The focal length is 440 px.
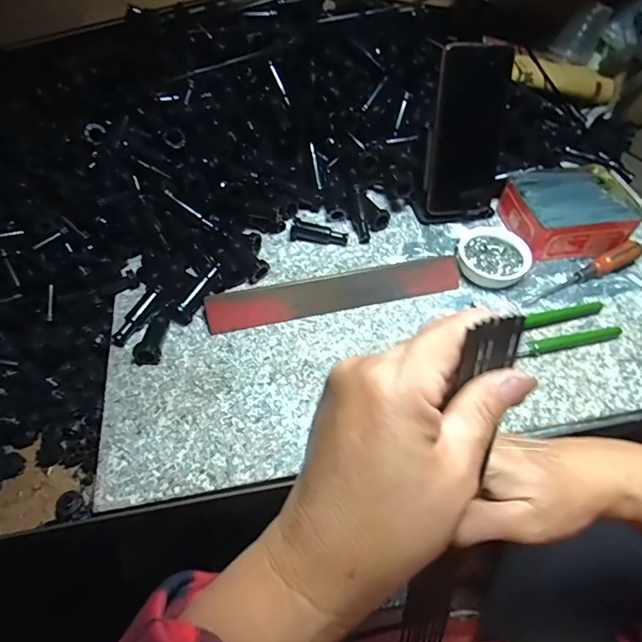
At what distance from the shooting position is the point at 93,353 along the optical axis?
423 mm

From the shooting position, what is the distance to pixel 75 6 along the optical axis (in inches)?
22.50

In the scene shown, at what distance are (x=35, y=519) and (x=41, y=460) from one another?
1.97 inches

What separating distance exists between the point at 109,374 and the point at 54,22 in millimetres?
497

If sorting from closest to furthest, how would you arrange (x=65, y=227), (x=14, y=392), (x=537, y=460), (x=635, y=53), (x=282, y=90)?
(x=537, y=460) → (x=14, y=392) → (x=65, y=227) → (x=282, y=90) → (x=635, y=53)

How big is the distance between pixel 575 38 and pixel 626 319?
0.467 meters

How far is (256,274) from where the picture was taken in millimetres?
471

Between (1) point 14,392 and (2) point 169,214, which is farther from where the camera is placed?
(2) point 169,214

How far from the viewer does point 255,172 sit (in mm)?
508

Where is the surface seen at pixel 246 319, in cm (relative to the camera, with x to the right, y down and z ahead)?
(-7.4, -0.2, 44.0)

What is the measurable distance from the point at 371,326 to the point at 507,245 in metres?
0.184

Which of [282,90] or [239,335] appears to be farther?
[282,90]

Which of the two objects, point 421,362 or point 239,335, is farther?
point 239,335

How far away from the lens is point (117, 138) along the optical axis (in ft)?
1.646

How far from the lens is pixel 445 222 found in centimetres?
53.3

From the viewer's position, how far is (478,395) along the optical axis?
0.182 m

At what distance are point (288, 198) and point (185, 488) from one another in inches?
13.33

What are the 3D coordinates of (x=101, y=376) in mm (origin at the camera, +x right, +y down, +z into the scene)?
(-202, 51, 409)

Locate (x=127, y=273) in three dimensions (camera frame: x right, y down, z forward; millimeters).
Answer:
(-204, -50, 469)

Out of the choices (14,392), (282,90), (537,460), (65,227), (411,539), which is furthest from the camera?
(282,90)

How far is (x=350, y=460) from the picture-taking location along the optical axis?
154mm

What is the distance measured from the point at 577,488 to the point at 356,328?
0.234 meters

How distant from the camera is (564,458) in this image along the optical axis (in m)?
0.272
